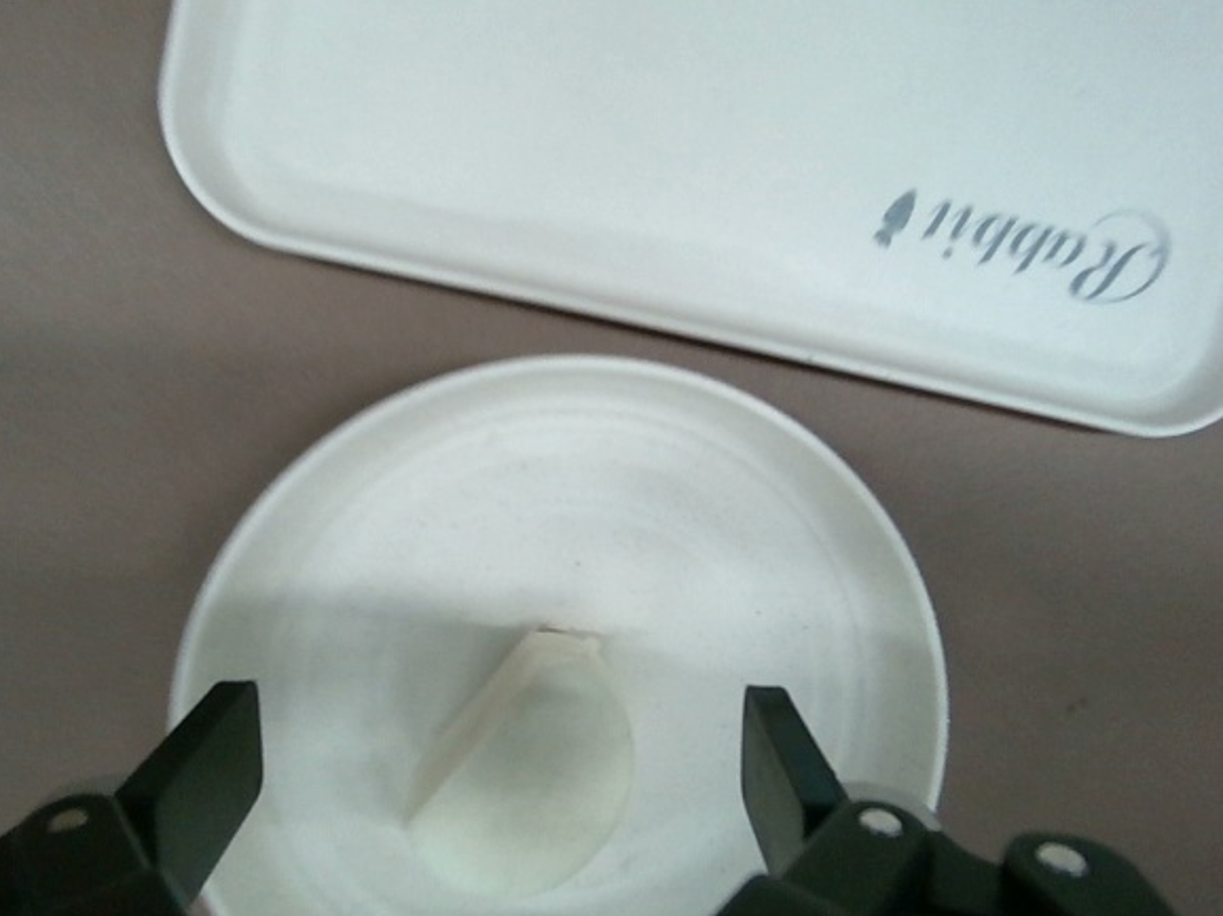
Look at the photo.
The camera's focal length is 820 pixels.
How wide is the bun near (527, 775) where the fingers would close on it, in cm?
Approximately 6.5 cm.

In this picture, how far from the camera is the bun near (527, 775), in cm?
Approximately 20.8 cm.

